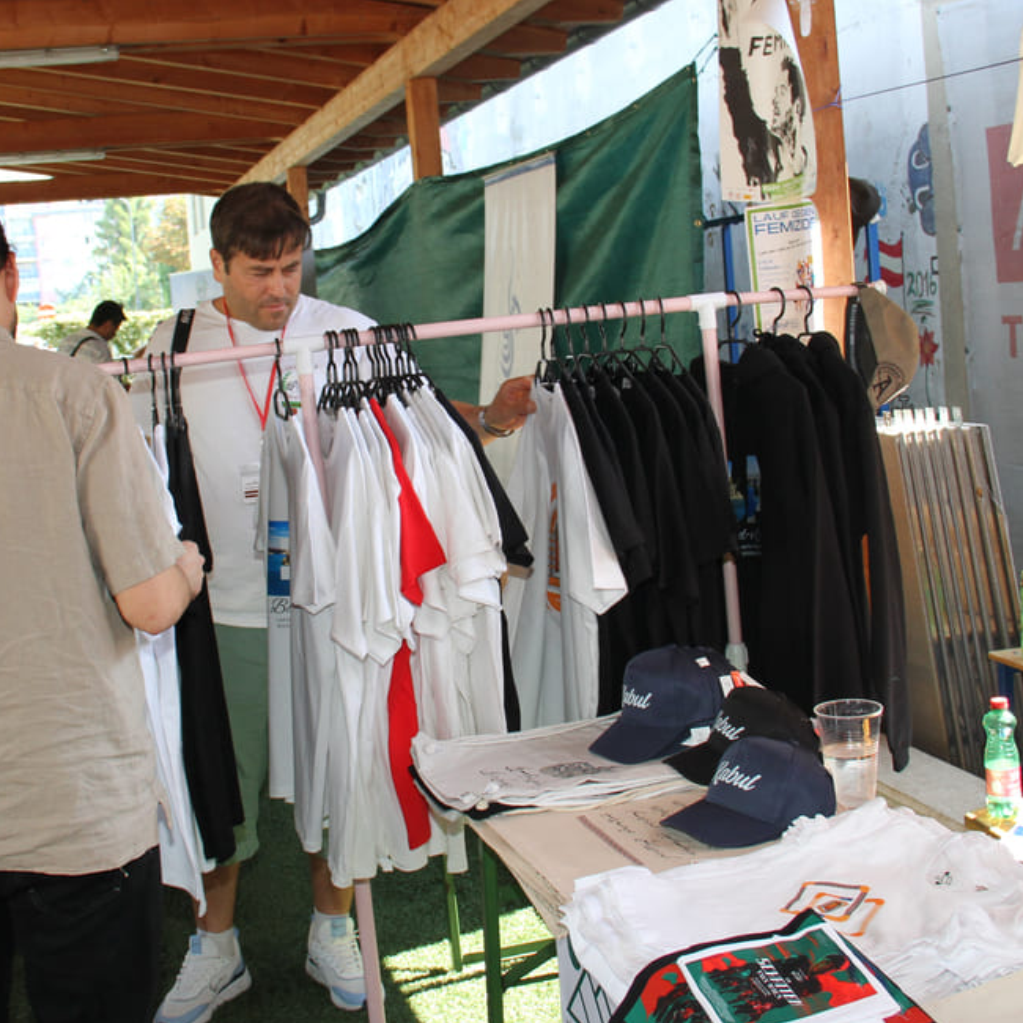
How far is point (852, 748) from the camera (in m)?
1.865
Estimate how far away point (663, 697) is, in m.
2.152
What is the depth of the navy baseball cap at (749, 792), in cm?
175.6
